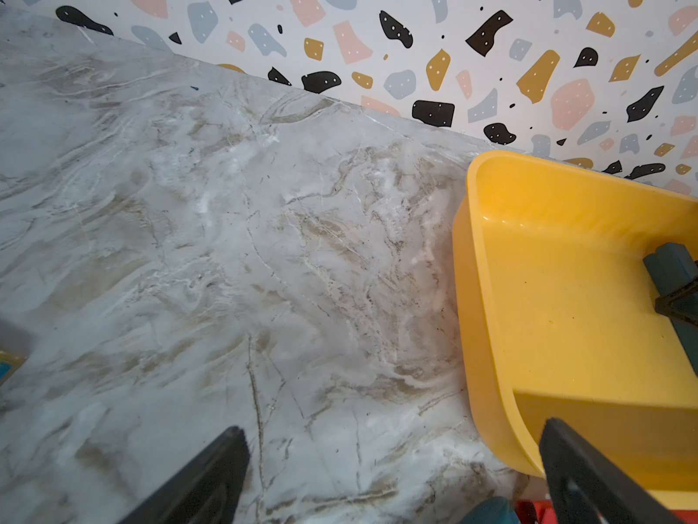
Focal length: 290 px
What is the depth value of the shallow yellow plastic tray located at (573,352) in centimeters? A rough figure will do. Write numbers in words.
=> Twenty-six centimetres.
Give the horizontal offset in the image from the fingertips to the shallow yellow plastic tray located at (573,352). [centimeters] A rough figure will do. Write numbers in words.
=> Right sixteen centimetres.
